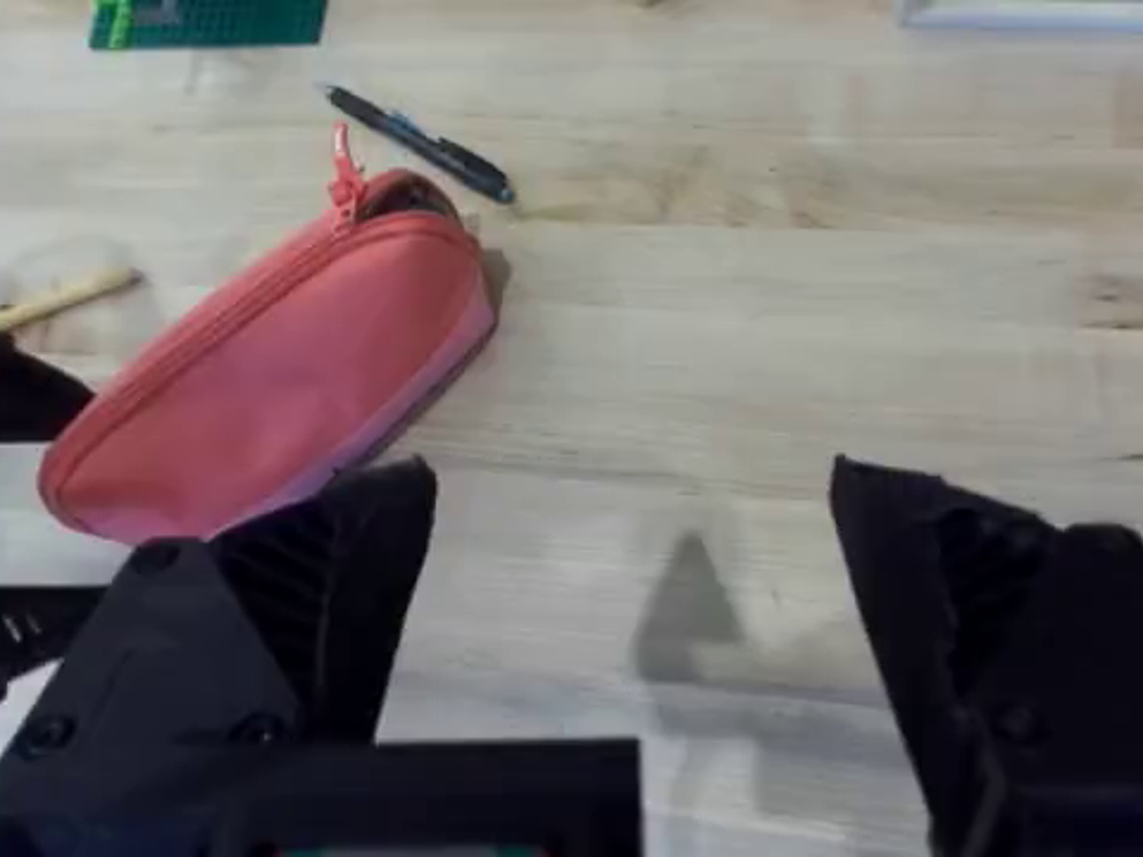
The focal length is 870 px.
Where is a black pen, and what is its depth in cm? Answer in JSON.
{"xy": [439, 151], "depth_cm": 47.9}
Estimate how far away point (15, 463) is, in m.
0.495
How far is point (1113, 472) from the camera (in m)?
0.384
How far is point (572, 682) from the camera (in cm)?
40.8
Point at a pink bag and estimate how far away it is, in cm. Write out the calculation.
Location: (286, 377)
Edges: (135, 542), (445, 196)
Size in pixels = √((445 − 135)² + (542 − 196)²) = 465 px
Real size ≈ 21.7 cm
Distance = focal length × real size / size in pixels = 870 × 21.7 / 465 = 40.6 cm
